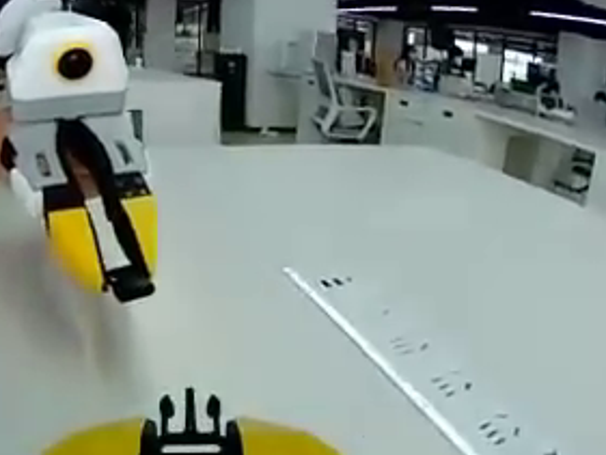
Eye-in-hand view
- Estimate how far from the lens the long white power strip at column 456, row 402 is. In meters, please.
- 0.229m
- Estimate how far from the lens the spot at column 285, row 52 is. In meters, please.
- 4.364m
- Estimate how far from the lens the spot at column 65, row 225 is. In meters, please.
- 0.211m
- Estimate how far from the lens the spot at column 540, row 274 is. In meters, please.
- 0.400m
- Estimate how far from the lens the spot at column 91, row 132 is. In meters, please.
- 0.266m
